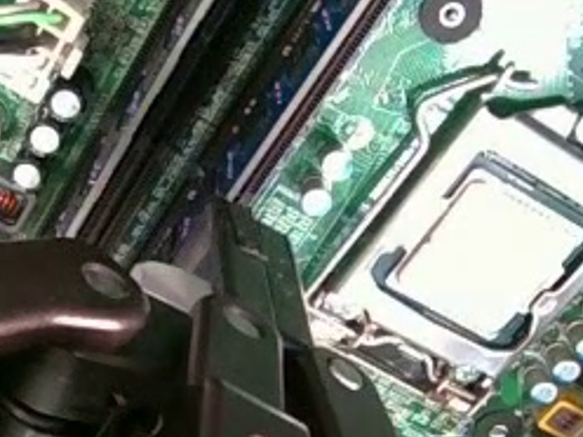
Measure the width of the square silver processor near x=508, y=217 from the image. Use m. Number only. 0.055
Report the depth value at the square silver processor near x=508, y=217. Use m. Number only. 0.197
